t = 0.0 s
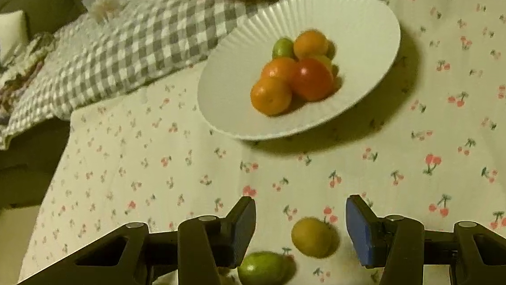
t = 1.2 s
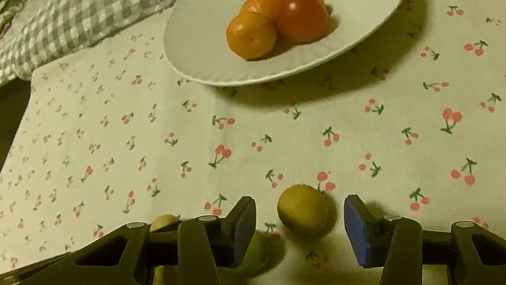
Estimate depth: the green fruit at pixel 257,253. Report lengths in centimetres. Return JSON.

{"estimate_cm": 16.3}

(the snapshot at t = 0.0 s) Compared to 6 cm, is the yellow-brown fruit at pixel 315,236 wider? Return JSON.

{"estimate": false}

